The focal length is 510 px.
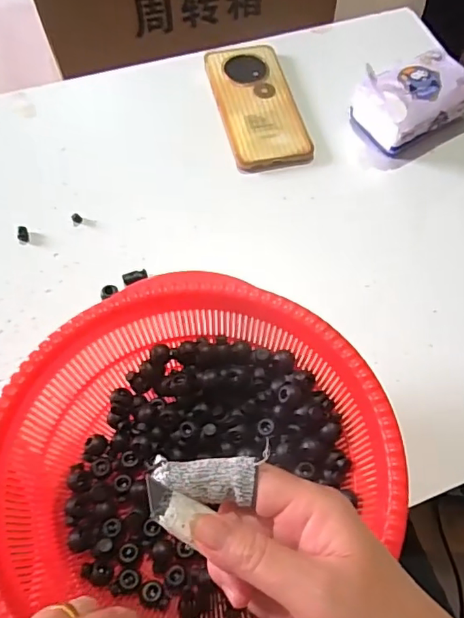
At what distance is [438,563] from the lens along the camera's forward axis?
2.225ft

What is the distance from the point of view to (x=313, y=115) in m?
0.525

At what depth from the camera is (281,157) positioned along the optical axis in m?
0.498

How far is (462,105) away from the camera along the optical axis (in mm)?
503

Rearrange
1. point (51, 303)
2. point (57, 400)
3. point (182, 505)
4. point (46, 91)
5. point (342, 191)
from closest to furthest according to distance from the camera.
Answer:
point (182, 505) < point (57, 400) < point (51, 303) < point (342, 191) < point (46, 91)

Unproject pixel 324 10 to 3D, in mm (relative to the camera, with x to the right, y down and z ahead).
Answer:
(194, -615, 1095)

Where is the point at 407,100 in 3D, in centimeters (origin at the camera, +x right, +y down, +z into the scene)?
(16.6, -19.6, 48.7)

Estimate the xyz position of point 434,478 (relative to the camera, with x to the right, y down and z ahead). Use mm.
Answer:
(168, 141, 404)

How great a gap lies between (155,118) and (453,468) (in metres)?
0.430

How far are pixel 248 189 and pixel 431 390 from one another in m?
0.248

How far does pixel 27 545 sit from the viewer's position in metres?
0.296

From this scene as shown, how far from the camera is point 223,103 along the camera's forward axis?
0.533 meters

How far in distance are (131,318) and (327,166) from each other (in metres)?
0.274

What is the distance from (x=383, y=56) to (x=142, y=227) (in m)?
0.325

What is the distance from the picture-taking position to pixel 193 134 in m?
0.520

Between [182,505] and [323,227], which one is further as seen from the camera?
[323,227]

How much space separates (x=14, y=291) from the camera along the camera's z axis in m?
0.438

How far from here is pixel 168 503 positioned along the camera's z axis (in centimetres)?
21.5

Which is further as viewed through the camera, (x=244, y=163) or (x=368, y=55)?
(x=368, y=55)

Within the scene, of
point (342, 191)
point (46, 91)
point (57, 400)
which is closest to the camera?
point (57, 400)

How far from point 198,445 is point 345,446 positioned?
99mm

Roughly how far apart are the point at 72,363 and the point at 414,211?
1.062ft

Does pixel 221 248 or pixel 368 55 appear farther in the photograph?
pixel 368 55
